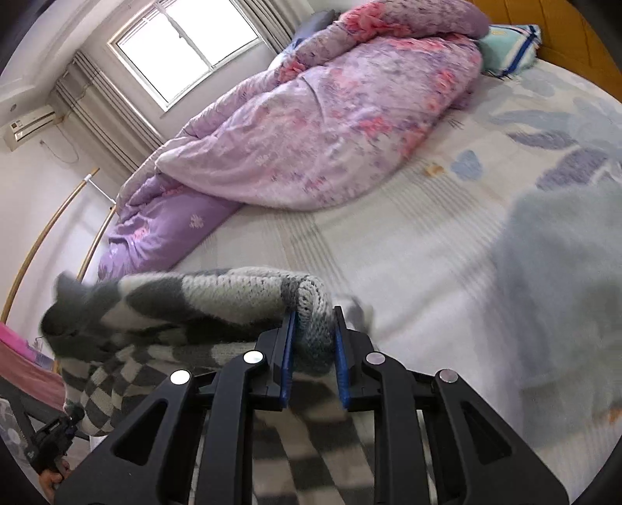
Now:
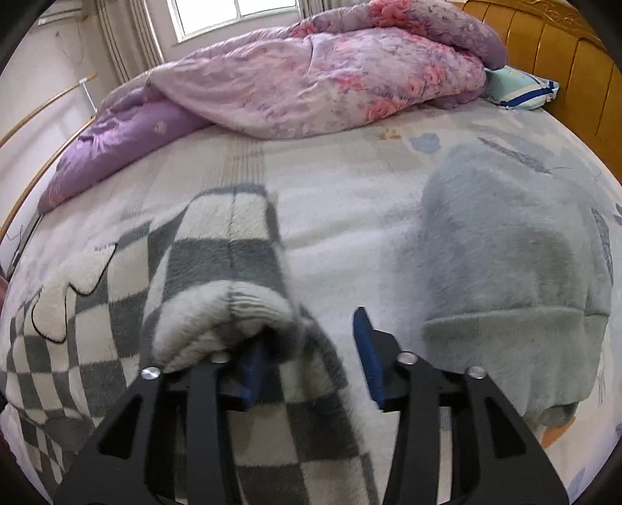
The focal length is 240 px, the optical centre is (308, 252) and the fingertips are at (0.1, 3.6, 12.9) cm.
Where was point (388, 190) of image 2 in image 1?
[456, 241]
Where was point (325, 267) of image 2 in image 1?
[427, 346]
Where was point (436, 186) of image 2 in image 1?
[512, 260]
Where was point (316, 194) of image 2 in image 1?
[393, 269]
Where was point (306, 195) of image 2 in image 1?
[384, 272]
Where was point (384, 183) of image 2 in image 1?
[450, 234]
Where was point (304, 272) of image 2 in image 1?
[411, 356]
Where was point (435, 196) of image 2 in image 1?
[514, 270]
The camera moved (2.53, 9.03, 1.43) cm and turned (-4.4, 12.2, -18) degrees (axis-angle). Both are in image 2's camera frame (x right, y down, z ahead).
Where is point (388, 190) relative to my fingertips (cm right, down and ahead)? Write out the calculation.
Match in image 1: (456, 241)
Lens distortion: too large to triangulate
Depth ≈ 26.8 cm
Right of the camera ≈ 9.5 cm
Down from the camera ≈ -7.4 cm
From the fingertips = (right, down, depth) − fingertips = (9.5, -7.4, 26.8) − (0.1, 3.6, 12.9) = (9.4, -11.0, 13.9) cm
Between the fingers? no
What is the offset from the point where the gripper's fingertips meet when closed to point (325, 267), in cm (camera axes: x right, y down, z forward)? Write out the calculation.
Match in image 1: (427, 346)
Lens distortion: too large to triangulate
Depth ≈ 21.7 cm
Right of the camera = (x − centre x) × depth ÷ focal length = (325 − 308) × 21.7 ÷ 240 = 1.5 cm
Down from the camera = (y − centre y) × depth ÷ focal length = (267 − 252) × 21.7 ÷ 240 = 1.4 cm
From the fingertips = (right, down, depth) − fingertips = (1.5, 1.4, 21.7) − (0.1, 3.6, 12.9) = (1.4, -2.2, 8.8) cm
Between the fingers? no
